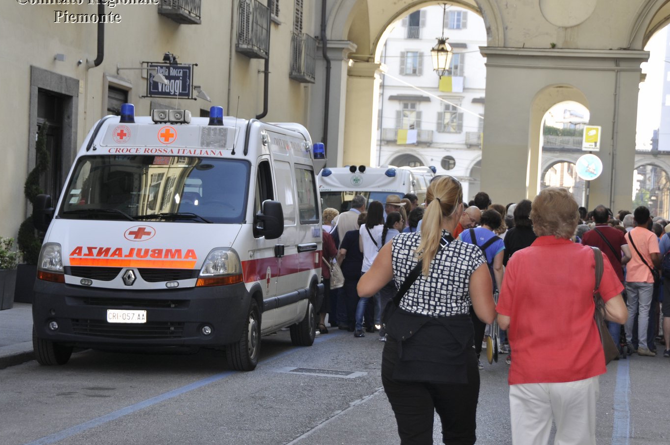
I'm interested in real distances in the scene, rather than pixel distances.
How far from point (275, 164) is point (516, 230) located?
104 inches

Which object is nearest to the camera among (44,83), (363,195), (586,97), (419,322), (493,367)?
(419,322)

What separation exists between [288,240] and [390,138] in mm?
67499

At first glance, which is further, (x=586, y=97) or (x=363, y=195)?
(x=586, y=97)

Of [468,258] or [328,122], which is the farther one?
[328,122]

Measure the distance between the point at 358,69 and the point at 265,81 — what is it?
7712 mm

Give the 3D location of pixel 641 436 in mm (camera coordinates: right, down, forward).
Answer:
(2304, 1611, 7369)

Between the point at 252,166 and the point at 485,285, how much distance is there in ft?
18.4

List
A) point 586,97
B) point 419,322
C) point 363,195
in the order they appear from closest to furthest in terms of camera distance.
point 419,322 → point 363,195 → point 586,97

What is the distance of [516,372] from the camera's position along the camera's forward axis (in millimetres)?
4490

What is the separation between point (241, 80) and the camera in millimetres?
22289

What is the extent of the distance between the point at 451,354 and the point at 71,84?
12008 mm

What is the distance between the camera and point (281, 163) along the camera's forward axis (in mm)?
10931

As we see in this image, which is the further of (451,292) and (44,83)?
(44,83)

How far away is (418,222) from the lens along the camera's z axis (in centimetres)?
1182

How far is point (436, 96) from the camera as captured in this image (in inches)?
3076

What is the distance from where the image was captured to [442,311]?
4431 millimetres

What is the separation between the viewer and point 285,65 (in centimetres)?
2499

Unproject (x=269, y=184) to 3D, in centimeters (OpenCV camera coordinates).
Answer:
(-68, -40, 1028)

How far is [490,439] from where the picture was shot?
698 centimetres

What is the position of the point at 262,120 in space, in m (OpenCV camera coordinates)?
(-1.77, -2.50, 24.13)

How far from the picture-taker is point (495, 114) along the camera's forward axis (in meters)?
25.0

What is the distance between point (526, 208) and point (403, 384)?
227 inches
